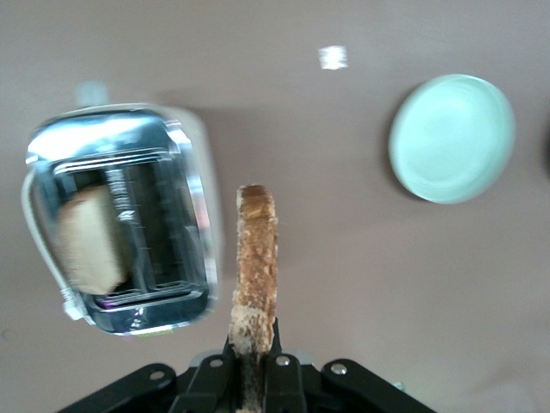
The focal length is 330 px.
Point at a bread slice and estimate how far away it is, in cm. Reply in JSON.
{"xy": [94, 257], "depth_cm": 31.9}
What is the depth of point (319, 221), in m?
0.560
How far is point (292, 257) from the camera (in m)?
0.573
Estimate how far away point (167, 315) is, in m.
0.370
